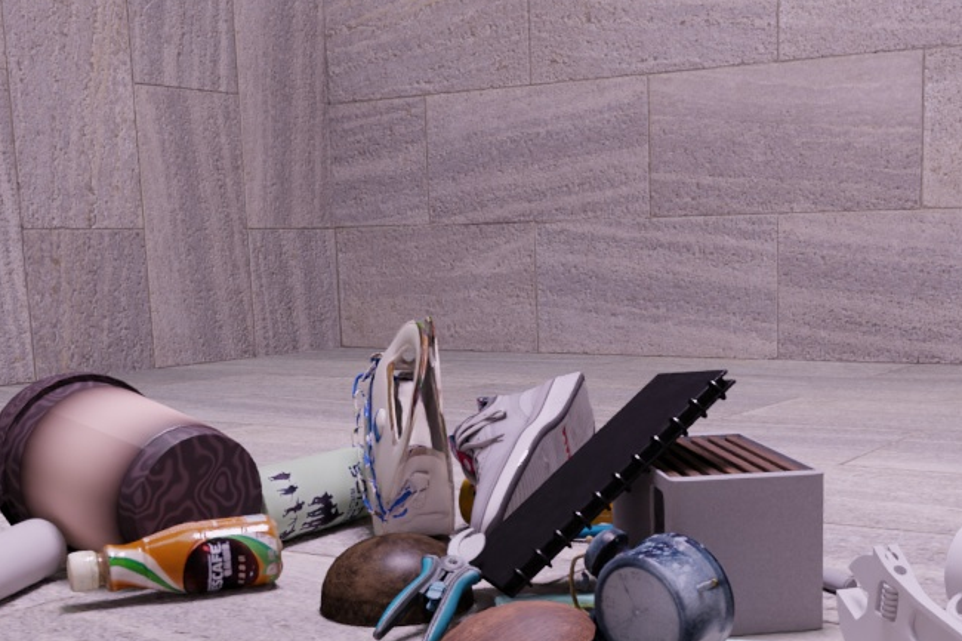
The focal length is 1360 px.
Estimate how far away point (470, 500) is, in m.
1.312
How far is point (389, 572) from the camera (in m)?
1.042
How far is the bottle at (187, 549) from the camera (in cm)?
111.7
